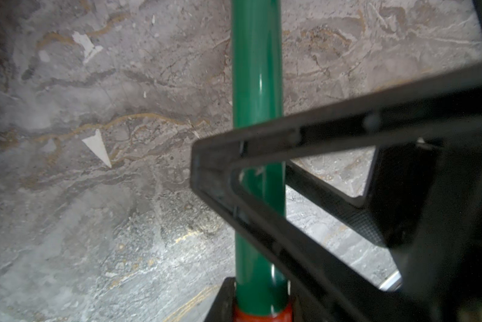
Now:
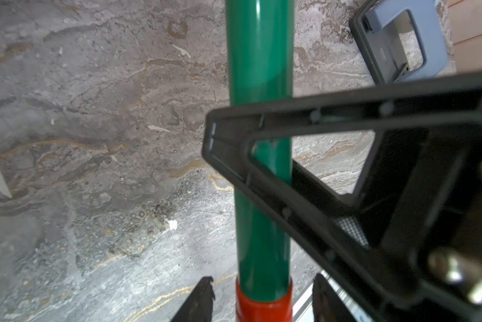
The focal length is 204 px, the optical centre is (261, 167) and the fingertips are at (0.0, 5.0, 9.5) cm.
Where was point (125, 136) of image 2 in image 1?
[207, 111]
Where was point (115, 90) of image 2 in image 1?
[200, 62]
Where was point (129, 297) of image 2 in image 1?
[203, 273]
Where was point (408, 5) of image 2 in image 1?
out of view
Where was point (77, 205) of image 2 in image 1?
[163, 179]
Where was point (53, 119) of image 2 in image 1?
[145, 92]
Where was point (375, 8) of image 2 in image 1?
out of view
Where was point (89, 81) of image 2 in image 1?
[177, 52]
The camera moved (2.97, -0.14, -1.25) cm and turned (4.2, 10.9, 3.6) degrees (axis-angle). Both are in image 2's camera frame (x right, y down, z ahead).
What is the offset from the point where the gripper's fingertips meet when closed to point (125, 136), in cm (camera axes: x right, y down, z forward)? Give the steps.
Same point in image 1: (207, 111)
Lens distortion: small
With the camera's turn undone = (207, 111) rotated by (-4.2, -10.9, -3.6) degrees = (161, 128)
Parallax in x = 161 − 125 = 36 px
Pixels from centre = 161 − 261 = -100 px
Depth = (focal length × move right − pixels from centre × move ahead) ÷ parallax = (204 × 2.97 − (-100) × (-1.25)) ÷ 36 = (605.88 − 125) ÷ 36 = 480.88 ÷ 36 = 13.4 cm
Right of the camera ≈ -9.0 cm
Down from the camera ≈ -1.9 cm
From the fingertips = (right, down, depth) − fingertips = (-9.0, -1.9, 13.4) − (0.0, 5.0, 9.5) = (-9.0, -6.9, 3.9) cm
If I closed now, would that point be between the fingertips? no
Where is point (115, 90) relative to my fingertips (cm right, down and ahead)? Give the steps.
Same point in image 1: (200, 62)
Lens distortion: small
With the camera's turn undone = (200, 62) rotated by (-4.2, -10.9, -3.6) degrees = (151, 78)
Parallax in x = 151 − 115 = 36 px
Pixels from centre = 151 − 261 = -110 px
Depth = (focal length × move right − pixels from centre × move ahead) ÷ parallax = (204 × 2.97 − (-110) × (-1.25)) ÷ 36 = (605.88 − 137.5) ÷ 36 = 468.38 ÷ 36 = 13.0 cm
Right of the camera ≈ -9.3 cm
Down from the camera ≈ -4.6 cm
From the fingertips = (right, down, depth) − fingertips = (-9.3, -4.6, 13.0) − (0.0, 5.0, 9.5) = (-9.3, -9.6, 3.5) cm
If I closed now, would that point be between the fingertips? no
